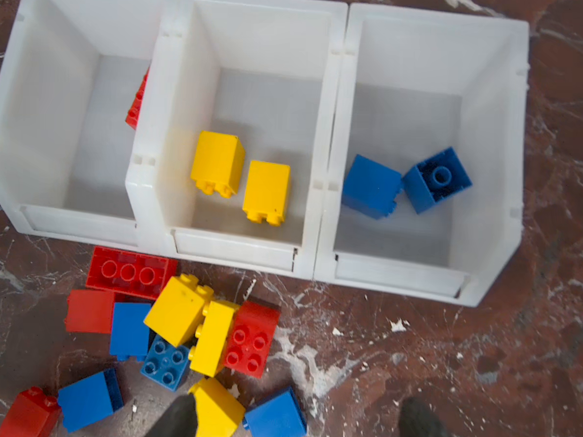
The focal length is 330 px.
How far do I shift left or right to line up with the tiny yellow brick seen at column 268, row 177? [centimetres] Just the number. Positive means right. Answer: -1.8
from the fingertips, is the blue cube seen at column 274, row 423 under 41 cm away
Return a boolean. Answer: true
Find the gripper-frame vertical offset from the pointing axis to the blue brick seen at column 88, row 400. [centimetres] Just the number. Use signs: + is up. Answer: -14.8
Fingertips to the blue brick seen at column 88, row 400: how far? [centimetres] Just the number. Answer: 24.5
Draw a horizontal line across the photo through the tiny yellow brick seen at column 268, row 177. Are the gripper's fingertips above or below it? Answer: below
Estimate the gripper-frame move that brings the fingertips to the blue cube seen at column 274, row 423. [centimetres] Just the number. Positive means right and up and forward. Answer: -1.3, -15.2, 9.7
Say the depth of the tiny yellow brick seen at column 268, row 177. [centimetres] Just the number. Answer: 26.1
